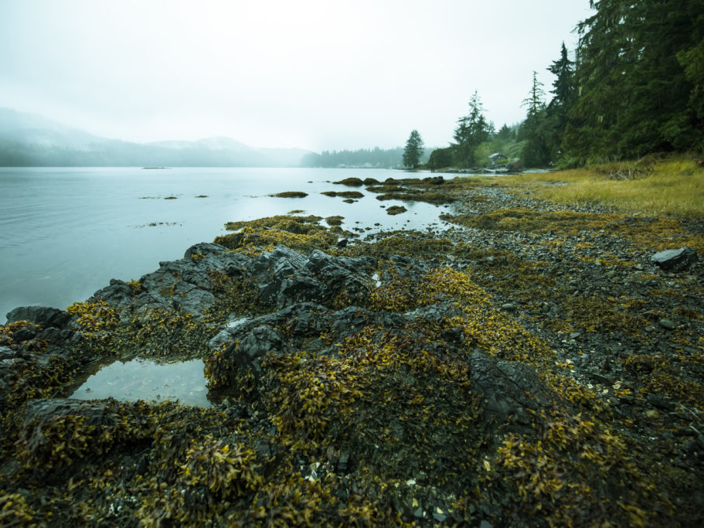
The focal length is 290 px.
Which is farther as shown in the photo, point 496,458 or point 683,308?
point 683,308

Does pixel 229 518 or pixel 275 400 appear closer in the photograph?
pixel 229 518

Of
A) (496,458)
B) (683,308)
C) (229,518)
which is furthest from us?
(683,308)

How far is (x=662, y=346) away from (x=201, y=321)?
956 cm

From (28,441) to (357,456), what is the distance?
4.04 metres

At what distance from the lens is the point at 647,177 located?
22524 mm

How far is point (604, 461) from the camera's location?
3.22 m

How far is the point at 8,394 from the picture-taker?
4.28 metres

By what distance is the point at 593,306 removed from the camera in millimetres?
6889

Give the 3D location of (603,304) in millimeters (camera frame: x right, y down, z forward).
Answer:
(5725, 931, 6887)

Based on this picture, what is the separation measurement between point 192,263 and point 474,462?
34.7 feet

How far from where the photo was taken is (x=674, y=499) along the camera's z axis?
2875 mm

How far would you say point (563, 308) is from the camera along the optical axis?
7.10 meters

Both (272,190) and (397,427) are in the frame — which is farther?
(272,190)

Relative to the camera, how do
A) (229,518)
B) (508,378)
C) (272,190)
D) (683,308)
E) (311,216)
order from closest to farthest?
(229,518), (508,378), (683,308), (311,216), (272,190)

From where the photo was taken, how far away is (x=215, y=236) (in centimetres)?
1735

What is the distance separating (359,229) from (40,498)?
16.8 meters

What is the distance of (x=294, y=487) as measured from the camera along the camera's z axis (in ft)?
10.6

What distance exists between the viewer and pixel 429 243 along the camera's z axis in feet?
45.4

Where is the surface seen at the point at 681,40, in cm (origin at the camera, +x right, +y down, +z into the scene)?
(2720, -1855, 2525)

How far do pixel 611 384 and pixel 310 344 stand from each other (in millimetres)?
4840

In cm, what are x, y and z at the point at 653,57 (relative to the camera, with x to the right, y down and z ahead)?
(2629, -1810, 2657)

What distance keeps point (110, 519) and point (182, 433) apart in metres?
1.00
